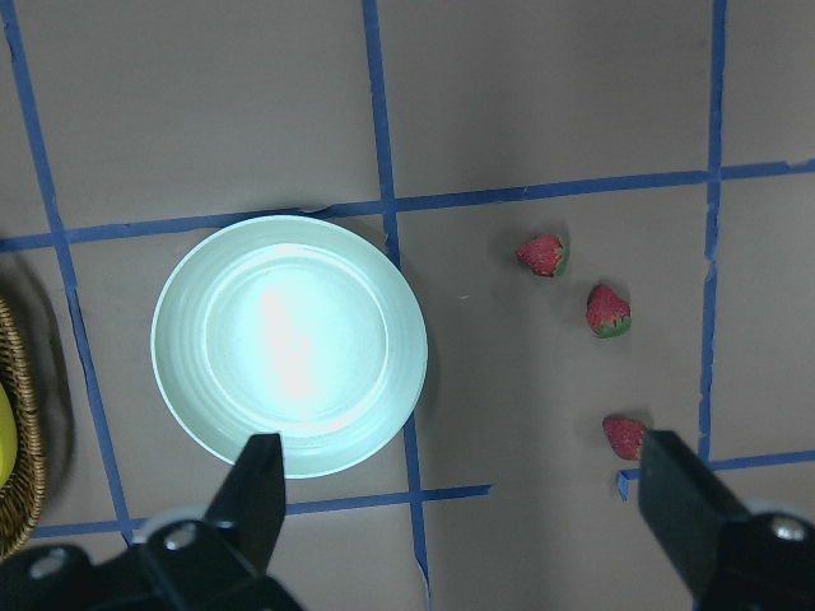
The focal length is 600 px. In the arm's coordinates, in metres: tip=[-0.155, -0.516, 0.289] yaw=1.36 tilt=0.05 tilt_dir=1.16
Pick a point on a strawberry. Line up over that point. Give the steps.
Strawberry: at (544, 255)
Going straight down, the gripper lands at: (421, 271)
Offset right in the image ≈ 0.086 m
Offset up in the image ≈ 0.013 m
Image right, in the arm's axes = (cos(yaw), sin(yaw)) = (cos(1.36), sin(1.36)) = (0.209, 0.978)
Image up, in the arm's axes = (-sin(yaw), cos(yaw)) = (-0.978, 0.209)
Move = offset right × image right + offset up × image up = 0.086 × (0.209, 0.978) + 0.013 × (-0.978, 0.209) = (0.005, 0.087) m
Goal = tip + move = (-0.155, -0.516) + (0.005, 0.087) = (-0.150, -0.429) m
Distance to move = √(0.005² + 0.087²) = 0.087 m
Lined up before the move (within 0.02 m)? 0.087 ≥ 0.02, so no
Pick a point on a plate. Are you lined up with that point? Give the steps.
Plate: at (289, 334)
Going straight down, the gripper lands at: (421, 271)
Offset right in the image ≈ -0.100 m
Offset up in the image ≈ -0.044 m
Image right, in the arm's axes = (cos(yaw), sin(yaw)) = (cos(1.36), sin(1.36)) = (0.209, 0.978)
Image up, in the arm's axes = (-sin(yaw), cos(yaw)) = (-0.978, 0.209)
Move = offset right × image right + offset up × image up = -0.100 × (0.209, 0.978) + (-0.044) × (-0.978, 0.209) = (0.022, -0.107) m
Goal = tip + move = (-0.155, -0.516) + (0.022, -0.107) = (-0.133, -0.623) m
Distance to move = √(0.022² + (-0.107)²) = 0.109 m
Lined up (within 0.02 m)? 0.109 ≥ 0.02, so no
